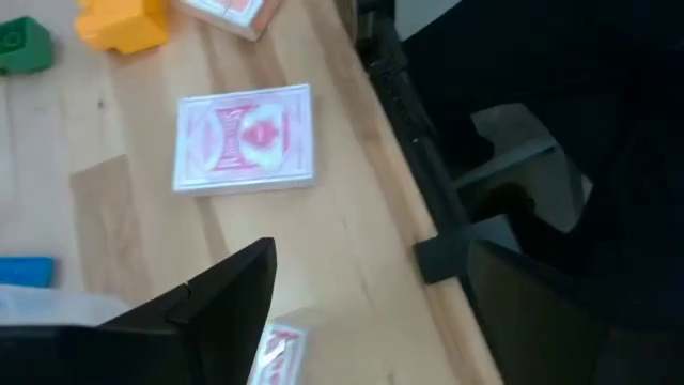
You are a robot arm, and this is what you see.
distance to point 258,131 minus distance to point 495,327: 13.6cm
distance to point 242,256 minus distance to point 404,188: -13.6cm
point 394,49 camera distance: 21.6cm
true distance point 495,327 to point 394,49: 17.8cm
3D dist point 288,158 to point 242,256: 13.6cm
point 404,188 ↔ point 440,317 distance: 8.2cm
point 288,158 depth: 22.1cm
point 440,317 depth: 20.7cm
